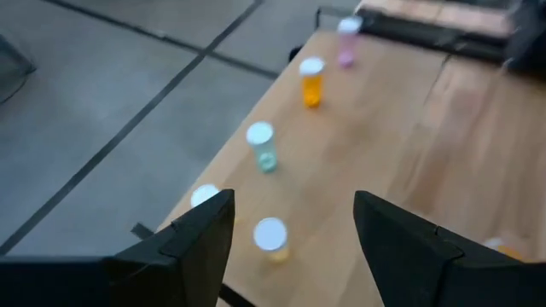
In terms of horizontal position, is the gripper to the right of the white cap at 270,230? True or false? True
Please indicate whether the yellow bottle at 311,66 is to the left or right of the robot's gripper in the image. Right
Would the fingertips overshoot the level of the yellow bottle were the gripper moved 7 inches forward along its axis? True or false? False
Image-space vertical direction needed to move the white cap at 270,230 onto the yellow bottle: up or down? Up
